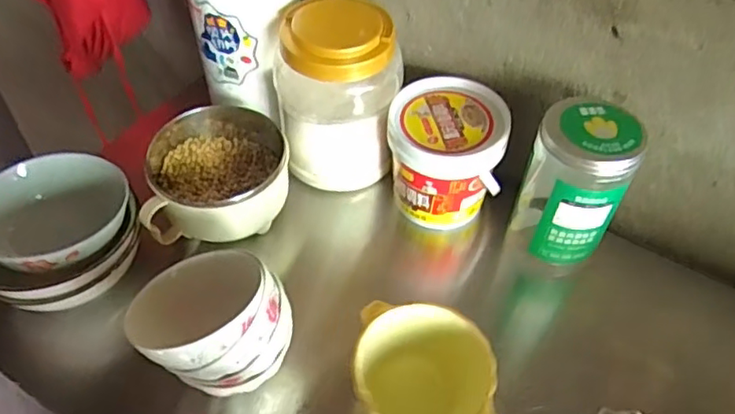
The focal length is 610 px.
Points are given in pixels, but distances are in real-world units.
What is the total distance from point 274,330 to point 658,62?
43.2 cm

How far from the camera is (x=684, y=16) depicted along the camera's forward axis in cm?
53.4

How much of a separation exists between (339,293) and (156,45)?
52.0 centimetres

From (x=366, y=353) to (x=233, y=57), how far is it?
0.379m

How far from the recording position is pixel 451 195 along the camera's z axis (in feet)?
2.161

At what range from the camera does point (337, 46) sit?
63.6cm

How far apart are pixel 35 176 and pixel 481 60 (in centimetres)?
49.3

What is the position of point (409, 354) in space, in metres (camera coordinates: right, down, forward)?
(0.039, 0.136, 0.559)

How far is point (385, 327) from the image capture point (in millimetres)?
552

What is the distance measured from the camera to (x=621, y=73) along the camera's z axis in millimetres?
600

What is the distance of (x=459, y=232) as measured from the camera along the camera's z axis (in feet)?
2.386

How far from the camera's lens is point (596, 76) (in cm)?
61.7

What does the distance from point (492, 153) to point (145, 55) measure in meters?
0.664

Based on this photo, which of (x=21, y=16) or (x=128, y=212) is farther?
(x=21, y=16)

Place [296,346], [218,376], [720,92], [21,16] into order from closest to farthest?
1. [218,376]
2. [720,92]
3. [296,346]
4. [21,16]

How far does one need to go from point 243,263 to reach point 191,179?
207mm

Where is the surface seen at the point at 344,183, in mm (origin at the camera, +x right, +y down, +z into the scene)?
(-29, -29, 746)

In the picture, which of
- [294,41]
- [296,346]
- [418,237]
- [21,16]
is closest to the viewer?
[294,41]

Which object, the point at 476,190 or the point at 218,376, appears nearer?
the point at 218,376

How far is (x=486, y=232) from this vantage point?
2.485 feet

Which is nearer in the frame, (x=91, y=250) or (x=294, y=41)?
(x=91, y=250)

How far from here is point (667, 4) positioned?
535mm

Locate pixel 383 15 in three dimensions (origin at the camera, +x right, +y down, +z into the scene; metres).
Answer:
(0.017, -0.203, 0.641)
